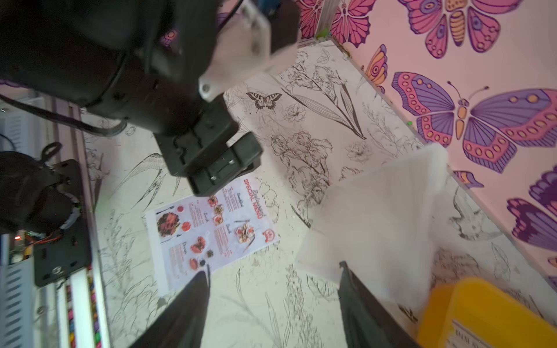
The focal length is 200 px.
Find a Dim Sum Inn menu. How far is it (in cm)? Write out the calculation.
Pixel: (211, 230)
Opposite edges: (192, 195), (220, 268)
Size in pixels = √((220 − 192)² + (268 − 195)²) = 78 px
Real size ≈ 13.5 cm
Distance from the camera = focal length × real size ÷ size in pixels = 200 × 13.5 ÷ 78 = 34.6 cm
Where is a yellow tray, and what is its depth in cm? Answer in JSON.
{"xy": [473, 317], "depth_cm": 33.1}
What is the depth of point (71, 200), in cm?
33.8
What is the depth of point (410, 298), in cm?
15.1
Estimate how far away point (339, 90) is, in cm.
54.2
